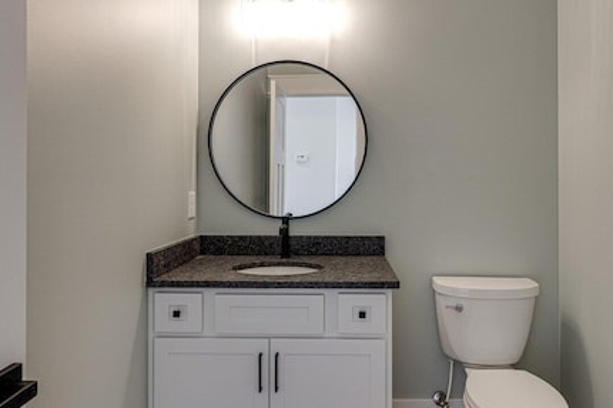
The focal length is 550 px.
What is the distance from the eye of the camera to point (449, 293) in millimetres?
2332

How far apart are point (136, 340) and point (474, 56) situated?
1.87 metres

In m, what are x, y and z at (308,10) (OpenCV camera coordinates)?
(0.01, -0.91, 2.52)

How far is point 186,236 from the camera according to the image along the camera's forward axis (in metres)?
2.41

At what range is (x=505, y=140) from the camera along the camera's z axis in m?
2.50

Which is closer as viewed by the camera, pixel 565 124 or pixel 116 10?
pixel 116 10

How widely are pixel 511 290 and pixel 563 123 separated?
79cm

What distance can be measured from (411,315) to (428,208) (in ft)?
1.64

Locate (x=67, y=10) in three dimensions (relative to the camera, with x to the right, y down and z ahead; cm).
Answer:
(-58, -47, 130)

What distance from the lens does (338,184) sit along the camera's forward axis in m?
2.55

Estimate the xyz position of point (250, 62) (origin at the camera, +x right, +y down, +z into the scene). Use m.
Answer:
(-0.27, -0.68, 2.56)

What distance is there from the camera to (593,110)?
2.12 metres

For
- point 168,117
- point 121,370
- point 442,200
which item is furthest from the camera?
point 442,200

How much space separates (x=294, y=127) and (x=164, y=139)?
689mm

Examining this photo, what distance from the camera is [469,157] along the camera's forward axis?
2.52 metres

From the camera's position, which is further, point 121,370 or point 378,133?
point 378,133

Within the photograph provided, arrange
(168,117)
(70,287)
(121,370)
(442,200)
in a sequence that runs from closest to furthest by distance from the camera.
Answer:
1. (70,287)
2. (121,370)
3. (168,117)
4. (442,200)

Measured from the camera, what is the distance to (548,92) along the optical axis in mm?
2475

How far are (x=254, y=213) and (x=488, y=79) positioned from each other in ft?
4.12

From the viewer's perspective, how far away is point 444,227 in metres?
2.54

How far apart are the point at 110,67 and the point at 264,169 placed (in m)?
1.09

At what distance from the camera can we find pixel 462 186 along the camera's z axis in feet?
8.29

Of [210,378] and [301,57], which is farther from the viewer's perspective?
[301,57]
